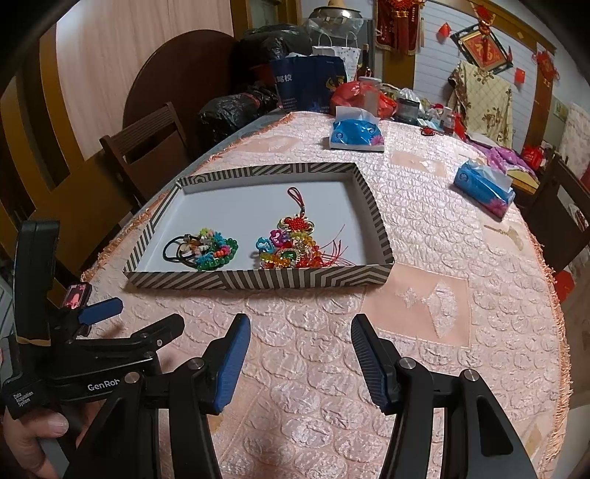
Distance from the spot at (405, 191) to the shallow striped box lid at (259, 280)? 12.0 in
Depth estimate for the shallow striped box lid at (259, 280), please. 9.2 in
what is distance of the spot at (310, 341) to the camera 8.2 in
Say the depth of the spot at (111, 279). 10.8 in
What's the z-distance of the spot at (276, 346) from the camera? 8.1 in
